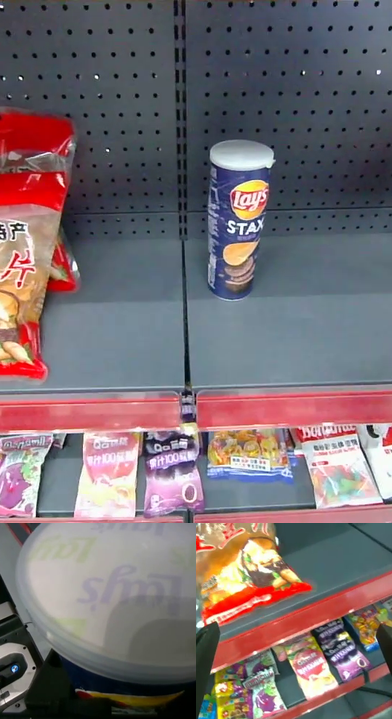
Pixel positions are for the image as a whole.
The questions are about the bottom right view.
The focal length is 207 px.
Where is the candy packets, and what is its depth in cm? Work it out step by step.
Location: (315, 667)
Endpoints: (296, 640), (323, 693)
Span in pixels = sqrt((323 - 296)^2 + (693 - 640)^2) = 59 px
Physical span ≈ 20.1 cm
Distance from the camera = focal length * physical span / span in pixels = 207 * 20.1 / 59 = 70.5 cm
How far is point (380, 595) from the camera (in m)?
0.34
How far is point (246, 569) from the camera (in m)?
0.30
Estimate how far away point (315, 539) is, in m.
0.42
